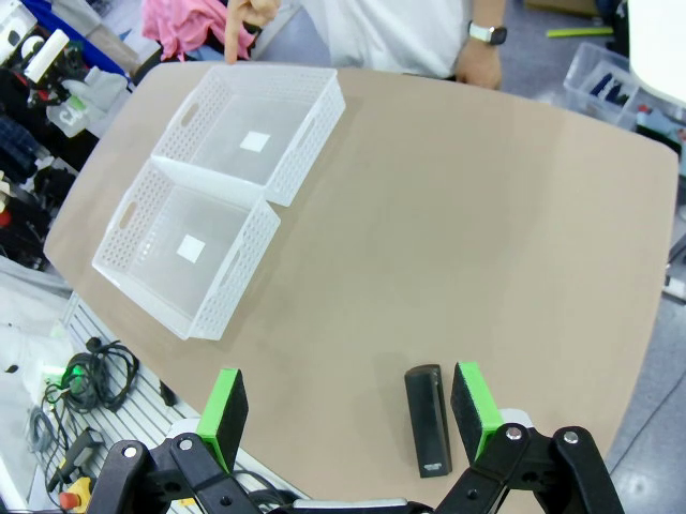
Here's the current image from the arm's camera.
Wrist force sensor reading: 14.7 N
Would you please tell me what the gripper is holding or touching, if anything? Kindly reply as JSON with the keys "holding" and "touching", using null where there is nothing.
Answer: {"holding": null, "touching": null}
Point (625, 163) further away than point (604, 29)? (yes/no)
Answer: no
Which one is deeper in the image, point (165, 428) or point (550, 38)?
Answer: point (550, 38)
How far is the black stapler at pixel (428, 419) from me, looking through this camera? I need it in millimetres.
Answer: 356
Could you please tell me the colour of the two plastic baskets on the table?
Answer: White
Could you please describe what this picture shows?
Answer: A robot gripper with two open fingers is above a tan table that has a black stapler-like object and two white plastic baskets on it, with a person at the far edge and cables and other clutter around.
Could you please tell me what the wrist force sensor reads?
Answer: 14.7 N
